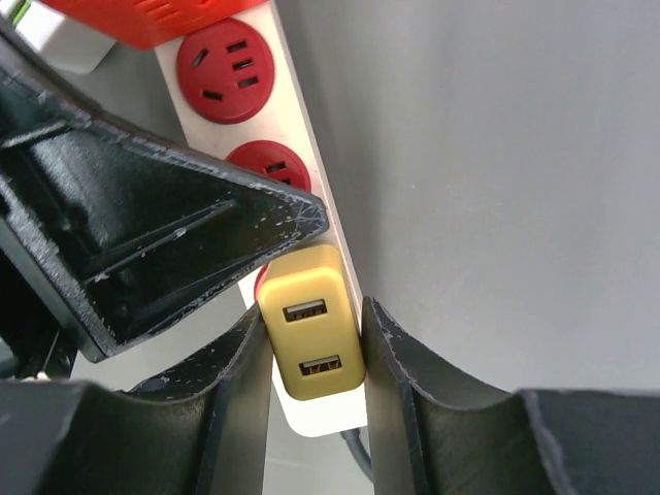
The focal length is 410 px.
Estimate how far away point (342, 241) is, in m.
0.173
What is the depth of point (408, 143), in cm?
17.7
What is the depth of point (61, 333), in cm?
11.1
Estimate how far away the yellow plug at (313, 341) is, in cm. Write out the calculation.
Actual size ≈ 4.7 cm
Opposite edges: (293, 253), (326, 395)
Apparent size = √((326 - 293)² + (395 - 253)²) = 146 px
Depth = focal length × actual size / apparent size = 410 × 4.7 / 146 = 13.2 cm
